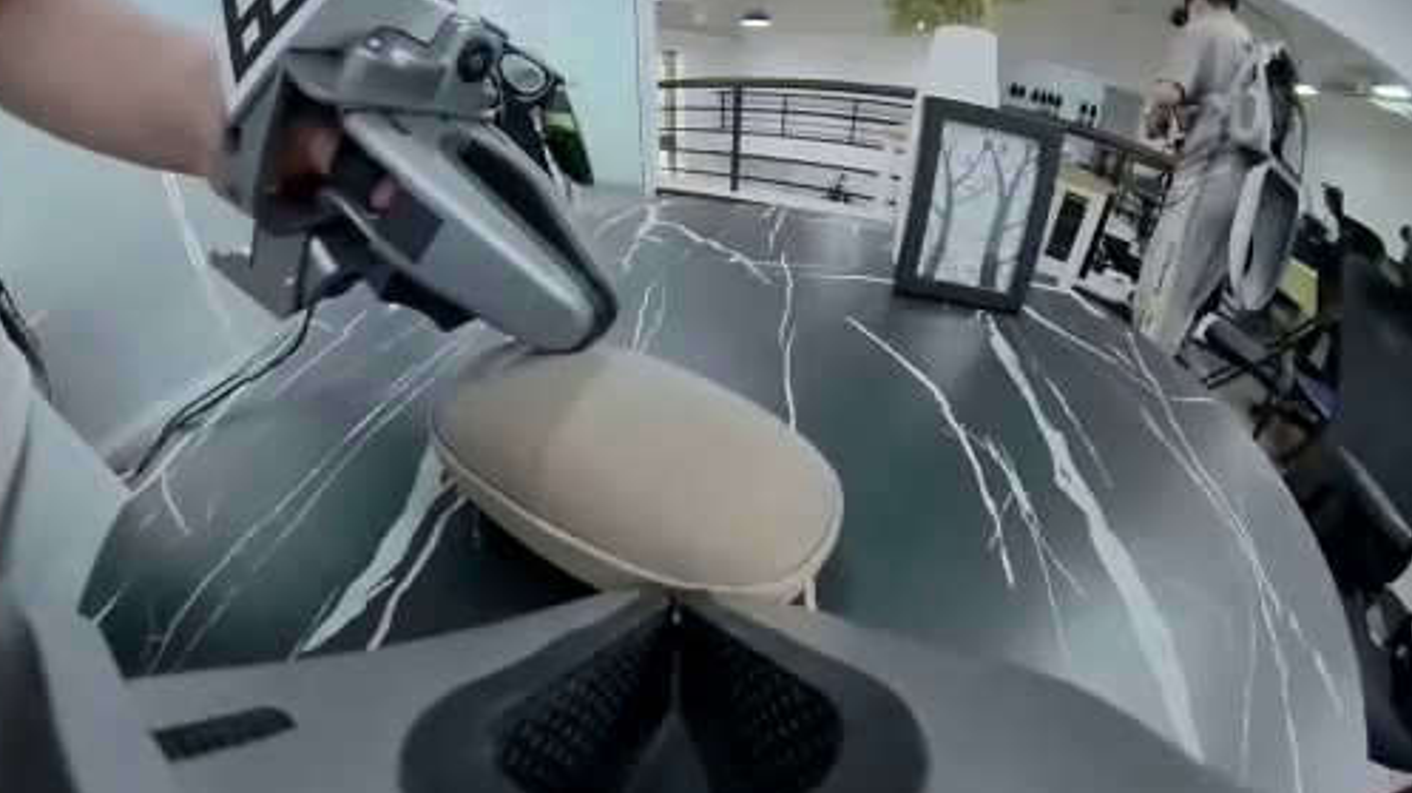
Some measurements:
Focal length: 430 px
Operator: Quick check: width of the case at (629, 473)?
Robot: 7.4 cm.
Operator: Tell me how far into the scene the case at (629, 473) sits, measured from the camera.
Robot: 12.6 cm.
